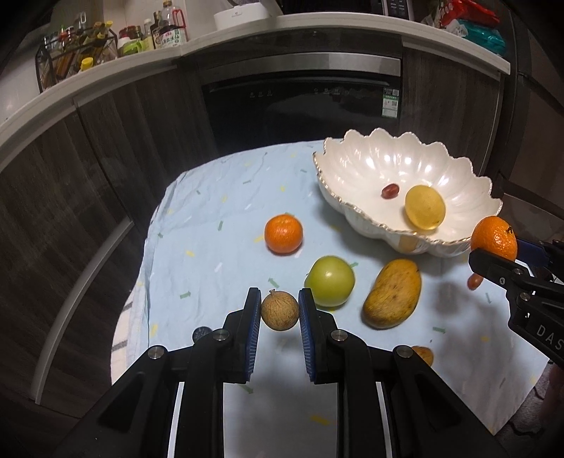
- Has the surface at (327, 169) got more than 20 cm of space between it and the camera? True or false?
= True.
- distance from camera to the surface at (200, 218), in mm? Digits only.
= 313
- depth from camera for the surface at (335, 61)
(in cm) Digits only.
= 39.3
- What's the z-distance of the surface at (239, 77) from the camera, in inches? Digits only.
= 19.3
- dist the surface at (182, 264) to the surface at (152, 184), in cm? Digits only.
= 39.6
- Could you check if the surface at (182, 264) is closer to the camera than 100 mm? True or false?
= False.
